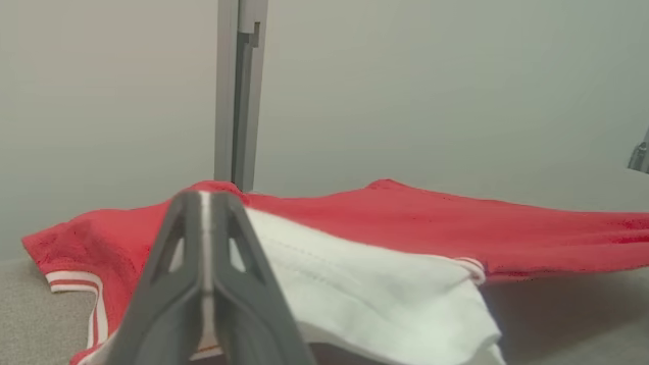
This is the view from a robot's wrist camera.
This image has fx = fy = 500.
From the camera's point of view, is the spot at (x=75, y=202) or the spot at (x=563, y=337) farther away?
spot at (x=75, y=202)

How far apart, point to point, are the spot at (x=194, y=69) and the spot at (x=151, y=47) in cm?
6.6

Checking: how far is the spot at (x=414, y=147) from my camera right now in cm?
90.5

Ranking the spot at (x=194, y=69) and the spot at (x=475, y=134) by distance from the camera, which comes out farther?
spot at (x=475, y=134)

Estimate depth: the spot at (x=151, y=47). In cm, please.
59.5

Let me know the depth of the spot at (x=52, y=333). In cm, please.
27.3

